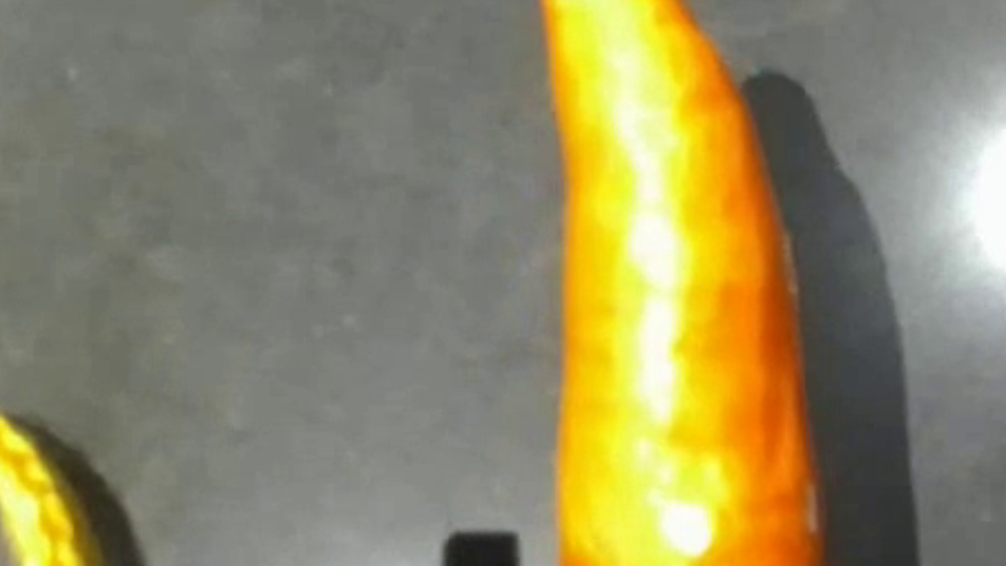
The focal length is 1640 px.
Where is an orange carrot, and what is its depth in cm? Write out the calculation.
Pixel: (672, 337)
Opposite edges: (558, 449), (809, 425)
Span in pixels = √((809 - 558)² + (449 - 425)²) = 252 px
True span ≈ 2.5 cm
Depth = focal length · true span / span in pixels = 1640 · 2.5 / 252 = 16.3 cm
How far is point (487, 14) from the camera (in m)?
0.227
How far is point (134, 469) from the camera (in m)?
0.225
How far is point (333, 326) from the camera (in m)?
0.223
